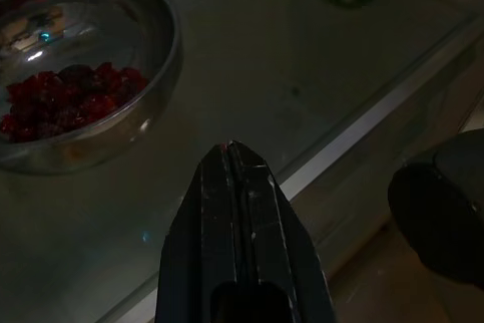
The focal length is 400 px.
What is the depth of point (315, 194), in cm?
29.1
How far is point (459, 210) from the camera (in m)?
0.25
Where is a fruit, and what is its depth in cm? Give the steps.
Pixel: (53, 103)
Opposite edges: (1, 119), (140, 73)
Size in the image = sqrt((140 - 1)^2 + (119 - 73)^2) = 146 px
Actual size ≈ 10.3 cm
Depth = focal length * actual size / size in the image = 400 * 10.3 / 146 = 28.2 cm
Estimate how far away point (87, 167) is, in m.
0.25
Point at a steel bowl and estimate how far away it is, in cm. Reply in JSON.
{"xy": [55, 22], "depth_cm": 31.1}
